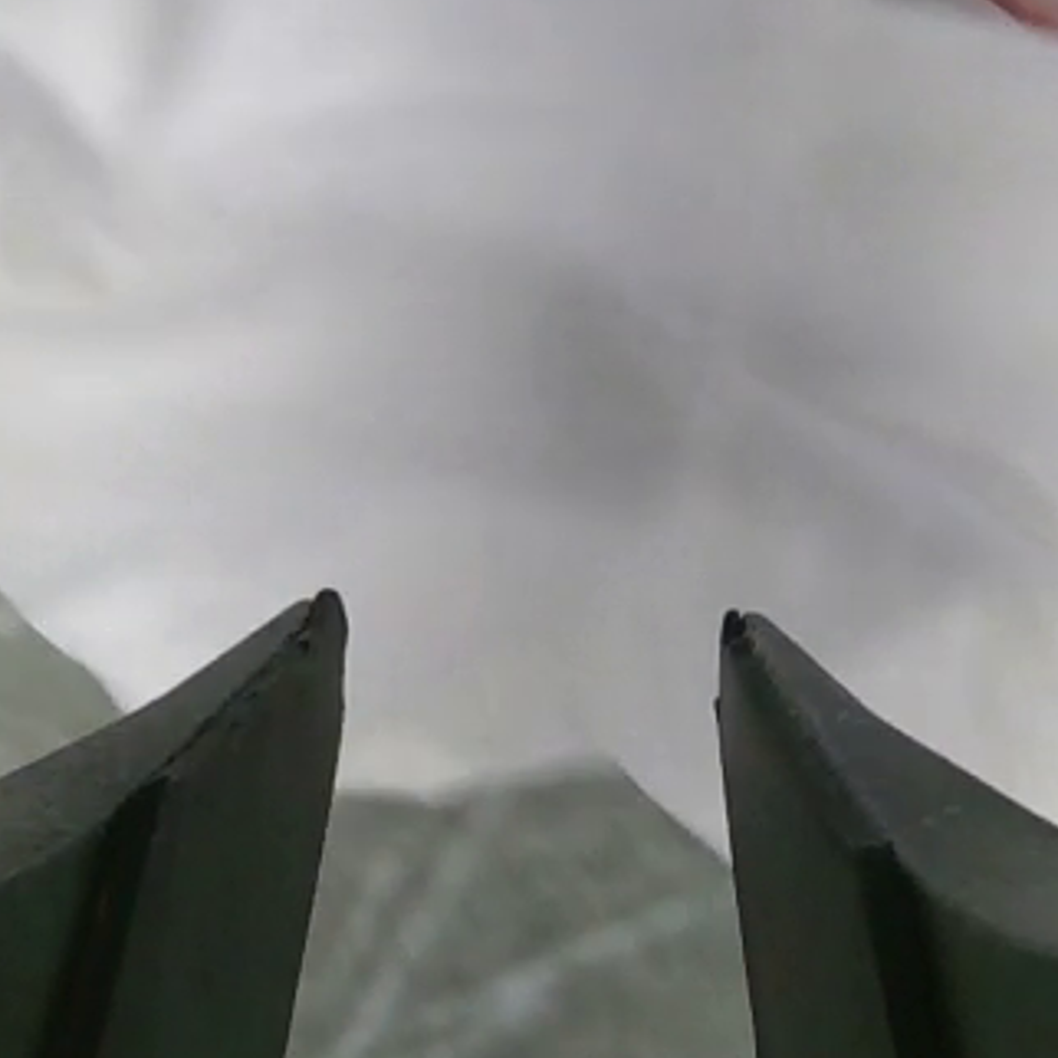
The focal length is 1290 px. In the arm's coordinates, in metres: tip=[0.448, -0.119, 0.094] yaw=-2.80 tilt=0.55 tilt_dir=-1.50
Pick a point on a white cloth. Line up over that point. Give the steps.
White cloth: pixel (280, 142)
Spot straight below the gripper: (476, 423)
Error right in the image ≈ -0.029 m
Error up in the image ≈ 0.049 m
Image right, in the arm's axes = (cos(yaw), sin(yaw)) = (cos(-2.80), sin(-2.80)) = (-0.942, -0.335)
Image up, in the arm's axes = (-sin(yaw), cos(yaw)) = (0.335, -0.942)
Move = error right * image right + error up * image up = -0.029 * (-0.942, -0.335) + 0.049 * (0.335, -0.942) = (0.044, -0.036) m
Target = tip + move = (0.448, -0.119) + (0.044, -0.036) = (0.492, -0.155) m
Length of the move = sqrt(0.044^2 + (-0.036)^2) = 0.057 m
Lined up to begin with (within 0.02 m)? 0.057 >= 0.02, so no
